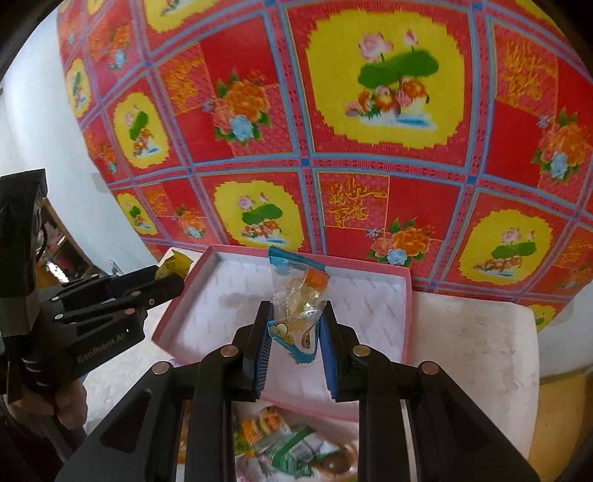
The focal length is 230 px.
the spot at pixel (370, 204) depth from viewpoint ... 0.204 meters
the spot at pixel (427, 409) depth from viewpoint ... 0.046 meters
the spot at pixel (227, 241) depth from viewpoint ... 0.325 meters
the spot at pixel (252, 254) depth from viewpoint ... 0.315 meters
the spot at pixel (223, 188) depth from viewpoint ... 0.251 meters
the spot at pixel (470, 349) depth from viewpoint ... 0.180 meters
